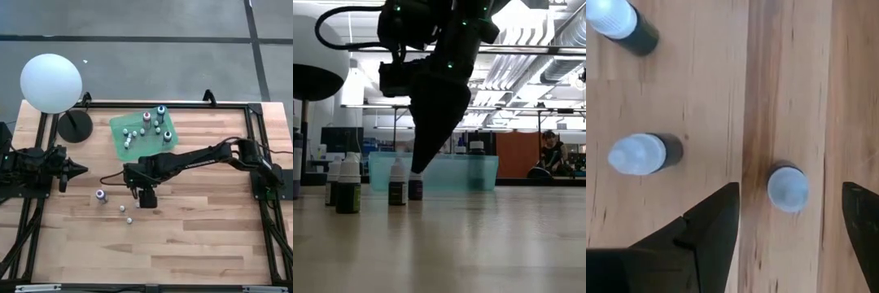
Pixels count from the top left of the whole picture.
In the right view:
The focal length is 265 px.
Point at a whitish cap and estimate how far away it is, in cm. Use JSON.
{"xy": [788, 189], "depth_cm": 10.8}
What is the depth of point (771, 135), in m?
0.14
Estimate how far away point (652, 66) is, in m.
0.14
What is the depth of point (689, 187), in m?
0.14
